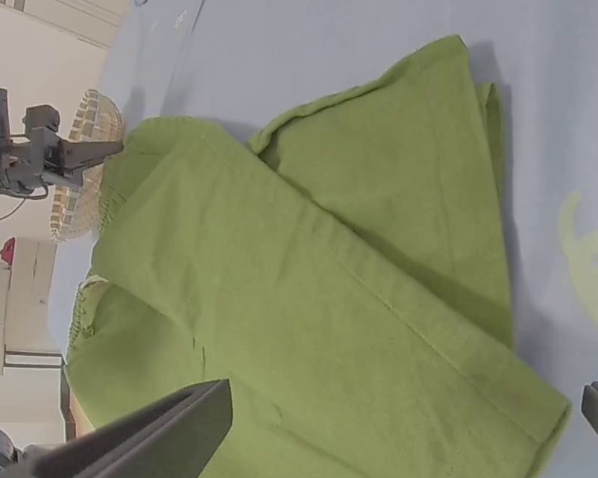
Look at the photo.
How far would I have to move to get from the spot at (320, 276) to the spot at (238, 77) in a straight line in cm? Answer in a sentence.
The distance is about 22.8 cm.

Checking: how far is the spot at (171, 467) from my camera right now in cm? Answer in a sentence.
It's roughly 7.5 cm from the lens.

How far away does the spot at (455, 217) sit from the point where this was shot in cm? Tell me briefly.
13.7 cm from the camera.

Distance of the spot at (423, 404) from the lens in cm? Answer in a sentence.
It's 11.7 cm away.

